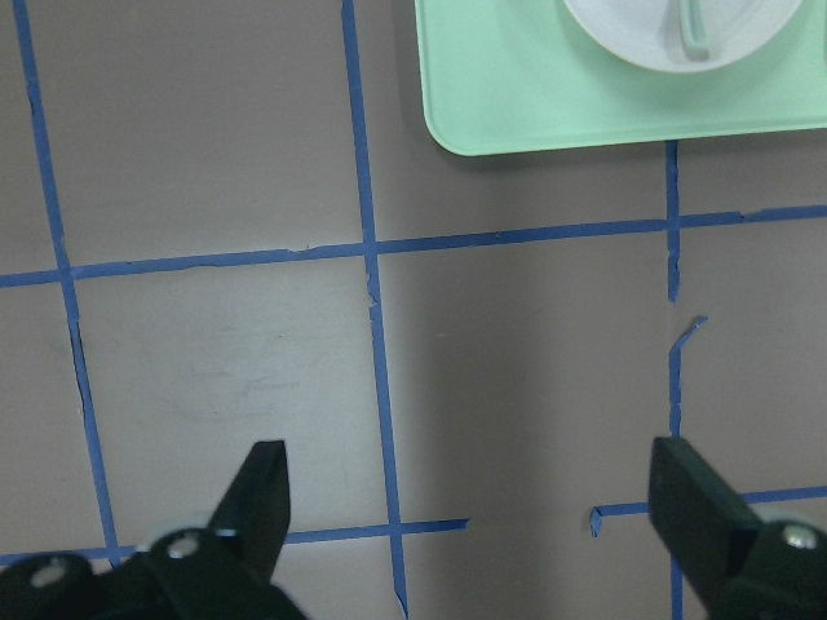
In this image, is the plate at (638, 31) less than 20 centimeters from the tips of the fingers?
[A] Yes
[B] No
[B] No
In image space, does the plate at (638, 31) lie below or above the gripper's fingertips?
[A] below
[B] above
[B] above
